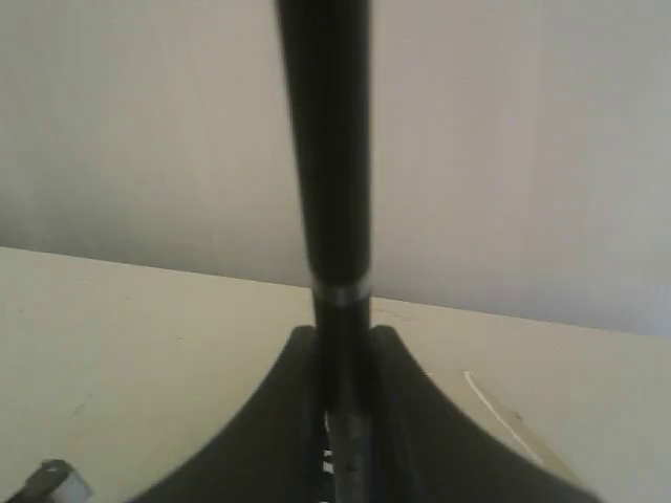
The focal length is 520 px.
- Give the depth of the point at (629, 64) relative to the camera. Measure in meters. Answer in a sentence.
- In this image, the depth of the point at (629, 64) is roughly 0.536 m.
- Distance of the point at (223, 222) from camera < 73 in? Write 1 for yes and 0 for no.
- 1
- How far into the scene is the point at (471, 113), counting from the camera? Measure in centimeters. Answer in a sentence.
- Measured from the camera, the point at (471, 113) is 61.2 cm away.
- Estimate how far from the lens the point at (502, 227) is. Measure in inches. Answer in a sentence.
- The camera sees the point at (502, 227) at a depth of 26.9 in.
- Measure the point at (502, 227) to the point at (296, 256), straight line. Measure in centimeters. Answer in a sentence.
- As the crow flies, the point at (502, 227) to the point at (296, 256) is 32.1 cm.
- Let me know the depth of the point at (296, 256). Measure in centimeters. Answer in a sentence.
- Along the camera's viewing axis, the point at (296, 256) is 82.8 cm out.
